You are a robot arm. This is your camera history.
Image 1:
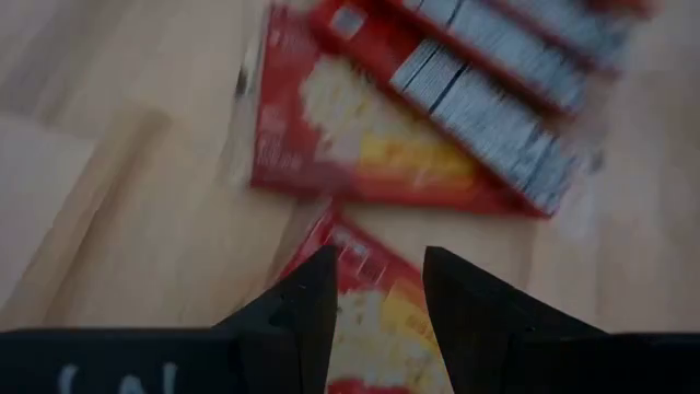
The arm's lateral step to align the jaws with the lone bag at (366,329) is 0.4cm to the left.
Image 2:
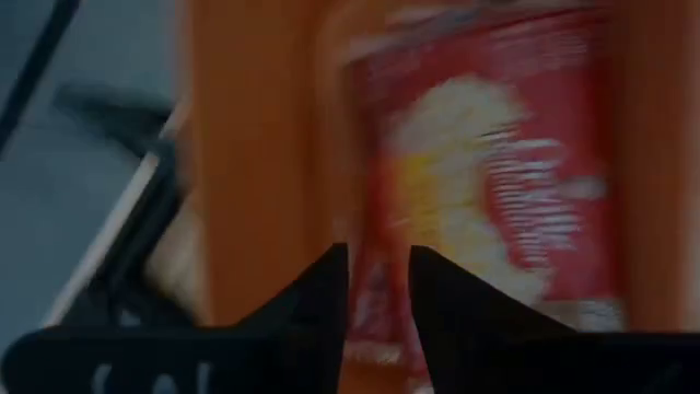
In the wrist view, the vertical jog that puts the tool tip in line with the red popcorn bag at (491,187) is 0.7cm up.
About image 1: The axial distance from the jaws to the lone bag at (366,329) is 3.4cm.
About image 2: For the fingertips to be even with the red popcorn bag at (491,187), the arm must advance 5.5cm.
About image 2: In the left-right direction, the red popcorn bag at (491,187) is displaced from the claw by 5.2cm to the right.
